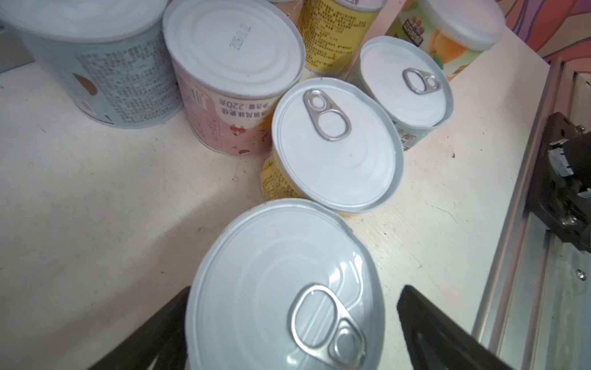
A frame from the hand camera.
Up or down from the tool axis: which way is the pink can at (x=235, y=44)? Up.
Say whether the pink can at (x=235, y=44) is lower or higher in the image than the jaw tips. Higher.
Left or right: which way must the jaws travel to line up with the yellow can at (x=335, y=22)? Right.
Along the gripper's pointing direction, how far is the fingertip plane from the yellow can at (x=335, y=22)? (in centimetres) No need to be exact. 14 cm.
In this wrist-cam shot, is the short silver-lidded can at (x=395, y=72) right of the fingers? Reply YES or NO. YES.
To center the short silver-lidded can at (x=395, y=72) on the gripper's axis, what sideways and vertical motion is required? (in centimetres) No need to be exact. 7 cm to the right / 9 cm up.
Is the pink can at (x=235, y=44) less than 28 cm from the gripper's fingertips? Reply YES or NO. YES.
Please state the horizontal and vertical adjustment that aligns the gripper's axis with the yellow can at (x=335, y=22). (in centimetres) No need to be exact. 3 cm to the right / 12 cm up.
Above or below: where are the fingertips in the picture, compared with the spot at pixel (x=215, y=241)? Below.
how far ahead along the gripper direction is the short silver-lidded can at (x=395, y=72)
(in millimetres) 98 mm.
